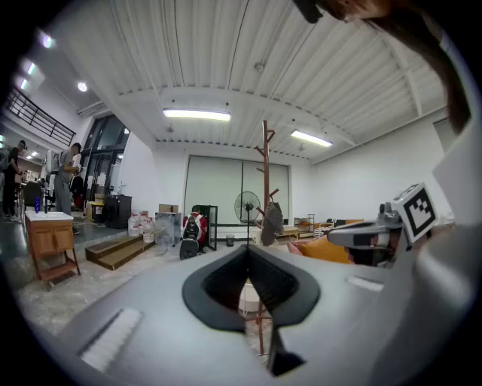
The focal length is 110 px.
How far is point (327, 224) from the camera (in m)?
2.66
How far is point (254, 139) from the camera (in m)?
2.98
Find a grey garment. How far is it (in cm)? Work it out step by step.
Location: (273, 228)
Edge pixels: (263, 223), (282, 223)
Apparent size = 282 - 263 = 19 px
Physical size ≈ 10.5 cm
Distance from the camera = focal length × physical size / apparent size = 110 × 10.5 / 19 = 60.8 cm
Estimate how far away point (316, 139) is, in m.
2.07
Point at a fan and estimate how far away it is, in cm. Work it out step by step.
Location: (246, 203)
Edge pixels: (247, 191), (247, 222)
Apparent size = 222 - 191 = 31 px
Physical size ≈ 81.4 cm
Distance from the camera = focal length × physical size / apparent size = 110 × 81.4 / 31 = 288.8 cm
